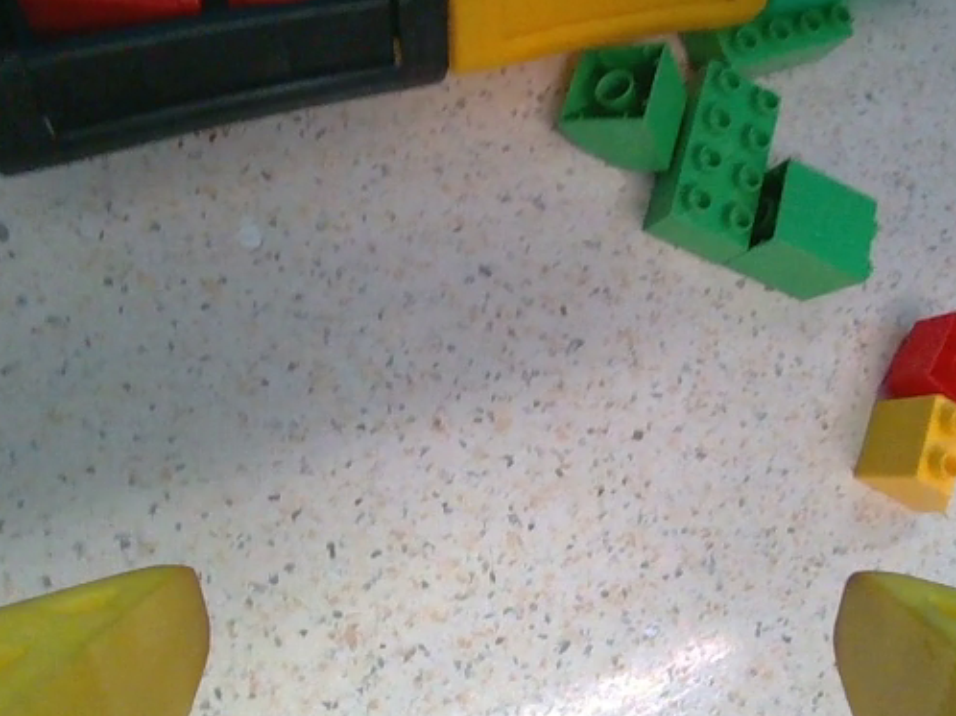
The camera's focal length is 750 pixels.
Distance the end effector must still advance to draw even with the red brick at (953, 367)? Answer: Approx. 171 millimeters.
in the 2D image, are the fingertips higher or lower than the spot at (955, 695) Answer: In the 2D image, the fingertips appear higher than the spot at (955, 695).
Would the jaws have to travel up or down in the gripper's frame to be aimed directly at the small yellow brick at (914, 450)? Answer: Move down.
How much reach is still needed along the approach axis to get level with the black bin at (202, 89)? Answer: 129 millimeters.
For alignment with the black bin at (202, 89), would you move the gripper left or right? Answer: Left, no doubt.
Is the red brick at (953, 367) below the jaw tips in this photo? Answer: No.
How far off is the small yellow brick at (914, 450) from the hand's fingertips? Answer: I'd put it at 212 millimeters.
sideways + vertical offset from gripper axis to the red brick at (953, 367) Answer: It's 157 millimeters right and 60 millimeters down.
